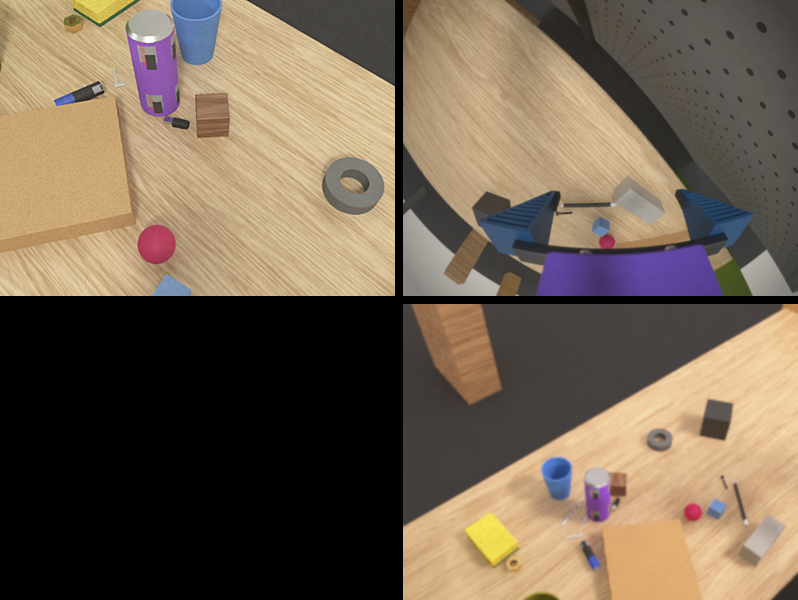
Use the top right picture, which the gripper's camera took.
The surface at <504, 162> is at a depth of 0.312m.
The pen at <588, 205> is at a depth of 0.333m.
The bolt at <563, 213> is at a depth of 0.347m.
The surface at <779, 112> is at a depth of 0.112m.
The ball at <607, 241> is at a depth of 0.346m.
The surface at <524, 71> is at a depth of 0.245m.
